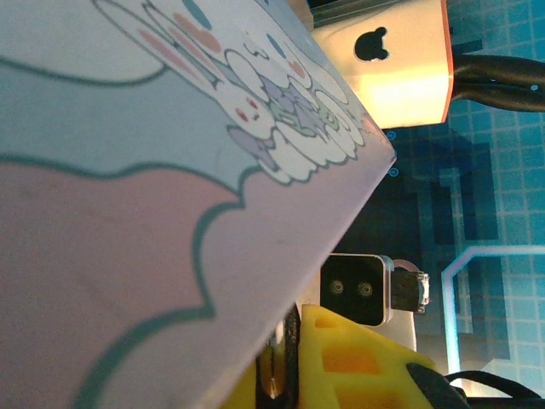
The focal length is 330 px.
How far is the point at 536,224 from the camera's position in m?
0.554

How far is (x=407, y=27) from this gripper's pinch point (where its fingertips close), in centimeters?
41.2

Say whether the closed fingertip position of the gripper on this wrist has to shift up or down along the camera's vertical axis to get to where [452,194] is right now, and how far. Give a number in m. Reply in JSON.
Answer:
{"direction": "up", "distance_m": 0.051}

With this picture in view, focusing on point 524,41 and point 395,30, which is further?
point 524,41

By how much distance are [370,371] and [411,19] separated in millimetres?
431

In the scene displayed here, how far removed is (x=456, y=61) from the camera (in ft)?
1.378

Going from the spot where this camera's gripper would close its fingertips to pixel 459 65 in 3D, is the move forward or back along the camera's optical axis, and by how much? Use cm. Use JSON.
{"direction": "forward", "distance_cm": 32.5}

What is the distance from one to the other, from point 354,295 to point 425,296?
4.4 cm

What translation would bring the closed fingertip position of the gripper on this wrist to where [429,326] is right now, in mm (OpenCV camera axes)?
(287, 191, 509)

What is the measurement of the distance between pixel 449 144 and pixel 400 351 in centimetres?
64.1

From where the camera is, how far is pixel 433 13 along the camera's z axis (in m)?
0.378

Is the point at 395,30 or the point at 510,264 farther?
the point at 510,264

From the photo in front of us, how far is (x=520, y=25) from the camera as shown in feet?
1.917

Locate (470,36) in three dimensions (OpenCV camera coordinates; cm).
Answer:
(37.0, -31.4, 61.3)

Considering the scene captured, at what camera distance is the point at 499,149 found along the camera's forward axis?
1.910ft

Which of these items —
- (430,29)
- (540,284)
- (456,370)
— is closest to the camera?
(430,29)

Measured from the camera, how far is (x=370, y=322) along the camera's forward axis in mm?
193

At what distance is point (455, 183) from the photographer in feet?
1.984

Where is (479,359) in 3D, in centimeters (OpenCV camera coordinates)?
(36.0, 27.0, 57.1)

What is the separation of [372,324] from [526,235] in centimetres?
52.4

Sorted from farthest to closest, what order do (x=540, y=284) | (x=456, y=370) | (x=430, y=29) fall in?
(x=456, y=370), (x=540, y=284), (x=430, y=29)

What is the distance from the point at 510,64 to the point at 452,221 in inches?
11.50

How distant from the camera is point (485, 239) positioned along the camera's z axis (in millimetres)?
580

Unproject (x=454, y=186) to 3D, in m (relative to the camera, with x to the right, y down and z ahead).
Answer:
(0.334, -0.033, 0.605)

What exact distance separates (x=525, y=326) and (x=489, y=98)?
0.393 meters

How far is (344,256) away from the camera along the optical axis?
208mm
